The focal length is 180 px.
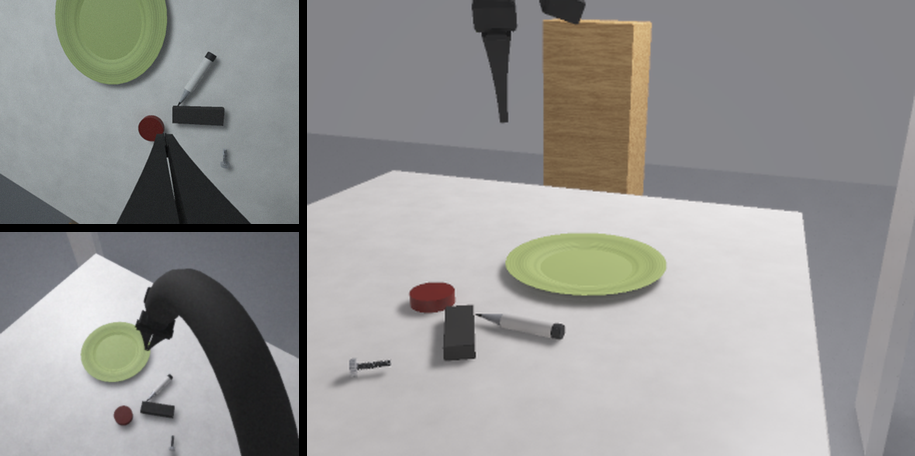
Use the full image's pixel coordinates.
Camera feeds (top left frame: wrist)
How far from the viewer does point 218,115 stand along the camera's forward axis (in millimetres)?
345

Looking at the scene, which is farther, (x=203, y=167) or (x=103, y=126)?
(x=103, y=126)

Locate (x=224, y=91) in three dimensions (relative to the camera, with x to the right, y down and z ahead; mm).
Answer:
(148, -41, 346)

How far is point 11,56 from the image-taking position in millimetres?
456

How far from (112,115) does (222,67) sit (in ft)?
0.865

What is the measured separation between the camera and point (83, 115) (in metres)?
0.451

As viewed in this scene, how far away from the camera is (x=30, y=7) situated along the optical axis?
1.319 feet

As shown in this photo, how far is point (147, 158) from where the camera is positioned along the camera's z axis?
1.437 ft

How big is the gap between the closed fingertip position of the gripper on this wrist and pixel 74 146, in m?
0.430

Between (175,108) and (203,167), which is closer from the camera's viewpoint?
(175,108)

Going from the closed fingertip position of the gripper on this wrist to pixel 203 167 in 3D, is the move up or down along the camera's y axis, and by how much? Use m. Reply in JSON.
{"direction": "down", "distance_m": 0.109}

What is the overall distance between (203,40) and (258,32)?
91 mm

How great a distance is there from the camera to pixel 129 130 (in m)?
0.428

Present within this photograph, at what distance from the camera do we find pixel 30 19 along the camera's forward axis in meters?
0.411

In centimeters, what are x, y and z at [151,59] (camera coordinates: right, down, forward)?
(0.4, -10.4, 35.2)

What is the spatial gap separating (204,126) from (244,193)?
182 mm

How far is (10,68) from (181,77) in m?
0.450

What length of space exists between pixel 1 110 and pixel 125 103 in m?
0.399

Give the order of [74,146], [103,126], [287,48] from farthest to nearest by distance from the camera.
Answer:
[74,146]
[103,126]
[287,48]

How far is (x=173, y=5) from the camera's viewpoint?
326 mm

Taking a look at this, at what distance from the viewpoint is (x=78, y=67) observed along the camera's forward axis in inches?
15.70

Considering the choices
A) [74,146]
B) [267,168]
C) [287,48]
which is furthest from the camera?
[74,146]

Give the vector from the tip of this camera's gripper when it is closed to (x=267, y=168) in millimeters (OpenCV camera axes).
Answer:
(235, 98, 241)

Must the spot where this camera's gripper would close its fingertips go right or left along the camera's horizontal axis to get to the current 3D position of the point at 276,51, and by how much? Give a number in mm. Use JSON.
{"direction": "right", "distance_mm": 210}

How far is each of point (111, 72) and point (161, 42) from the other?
4.89 inches

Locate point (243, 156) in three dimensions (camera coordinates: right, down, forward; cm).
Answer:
(19.8, 9.3, 37.3)
